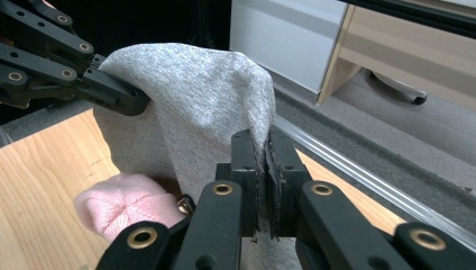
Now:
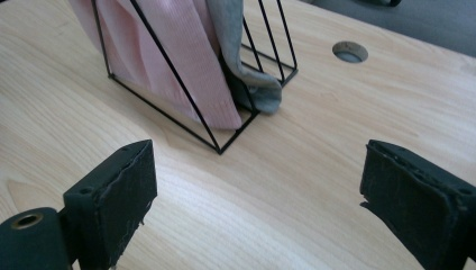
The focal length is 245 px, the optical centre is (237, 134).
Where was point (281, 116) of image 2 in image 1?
out of view
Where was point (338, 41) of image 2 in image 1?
hidden
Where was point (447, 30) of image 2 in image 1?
[474, 139]
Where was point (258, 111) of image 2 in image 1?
out of view
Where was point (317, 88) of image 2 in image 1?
out of view
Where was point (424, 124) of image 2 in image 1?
out of view
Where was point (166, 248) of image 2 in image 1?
out of view
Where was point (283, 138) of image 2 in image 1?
out of view
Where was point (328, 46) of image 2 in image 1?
hidden
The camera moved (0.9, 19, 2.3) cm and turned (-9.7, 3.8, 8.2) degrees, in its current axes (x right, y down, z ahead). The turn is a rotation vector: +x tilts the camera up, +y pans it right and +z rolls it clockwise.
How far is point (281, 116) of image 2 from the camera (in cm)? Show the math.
Match in image 1: out of view, so can't triangulate
Depth by eye ≈ 28.0 cm
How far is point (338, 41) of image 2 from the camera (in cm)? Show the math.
Match in image 1: hidden, so can't triangulate
Depth by eye ≈ 36.0 cm
